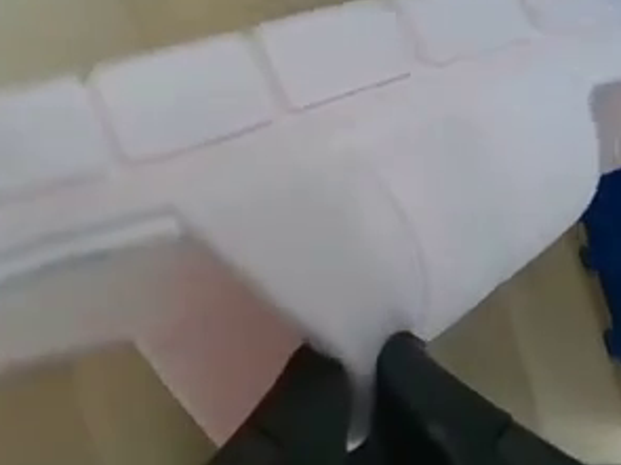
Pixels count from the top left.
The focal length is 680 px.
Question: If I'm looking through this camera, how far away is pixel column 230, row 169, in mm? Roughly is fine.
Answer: 101 millimetres

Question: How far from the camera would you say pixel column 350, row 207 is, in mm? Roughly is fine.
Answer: 105 millimetres

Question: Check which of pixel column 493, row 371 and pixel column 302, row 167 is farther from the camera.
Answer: Pixel column 493, row 371

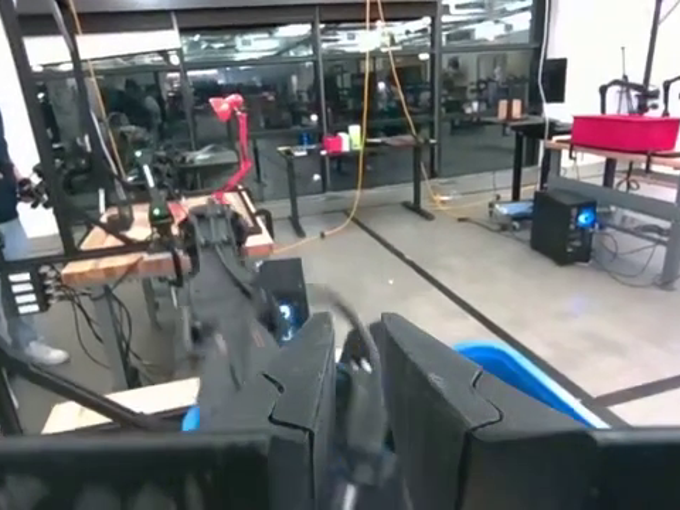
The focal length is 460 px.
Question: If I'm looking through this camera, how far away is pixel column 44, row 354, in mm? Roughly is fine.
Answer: 2544 millimetres

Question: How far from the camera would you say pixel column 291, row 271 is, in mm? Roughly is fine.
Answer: 2457 millimetres

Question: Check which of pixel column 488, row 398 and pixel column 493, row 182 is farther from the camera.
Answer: Pixel column 493, row 182

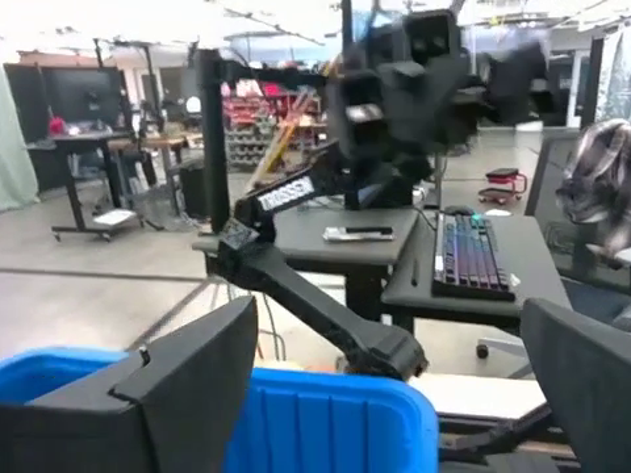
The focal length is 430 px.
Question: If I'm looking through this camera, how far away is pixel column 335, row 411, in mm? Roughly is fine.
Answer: 376 millimetres

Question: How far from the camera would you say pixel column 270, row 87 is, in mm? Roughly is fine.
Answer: 960 millimetres

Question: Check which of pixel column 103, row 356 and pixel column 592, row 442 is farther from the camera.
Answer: Pixel column 103, row 356

